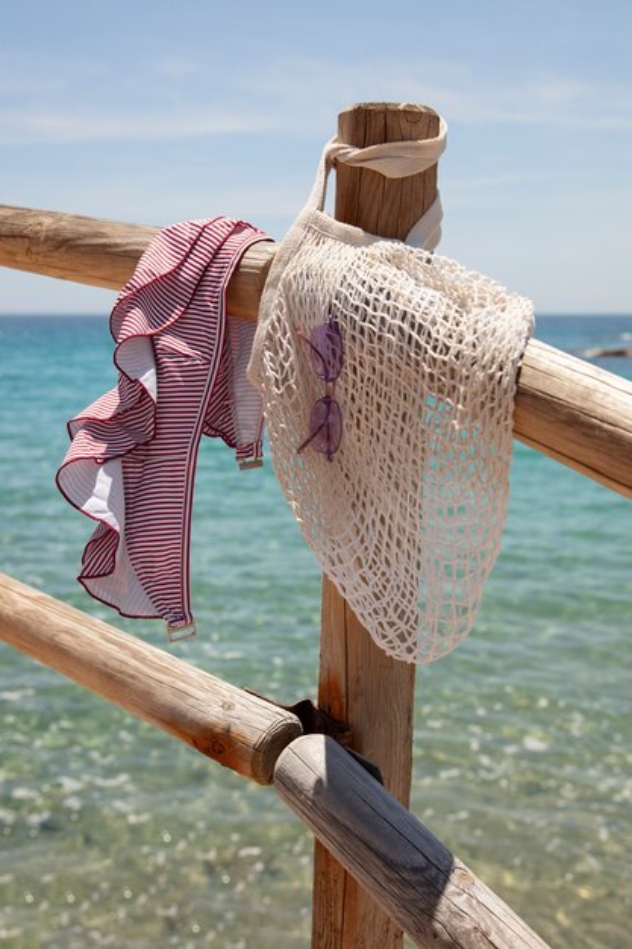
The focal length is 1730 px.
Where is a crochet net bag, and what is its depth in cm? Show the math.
Position in the image: (394, 422)
Opposite edges: (331, 144), (435, 658)
Span in the image = sqrt((435 - 331)^2 + (658 - 144)^2) = 524 px
True span ≈ 48.1 cm
Distance from the camera = focal length * true span / span in the image = 1730 * 48.1 / 524 = 158.8 cm
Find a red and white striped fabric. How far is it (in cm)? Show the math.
Position in the image: (162, 420)
Opposite edges: (123, 614), (205, 220)
Span in the image = sqrt((205 - 123)^2 + (614 - 220)^2) = 402 px
True span ≈ 41.0 cm
Distance from the camera = focal length * true span / span in the image = 1730 * 41.0 / 402 = 176.4 cm
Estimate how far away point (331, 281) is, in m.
1.607
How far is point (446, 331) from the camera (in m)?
1.527
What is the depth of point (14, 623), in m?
2.143
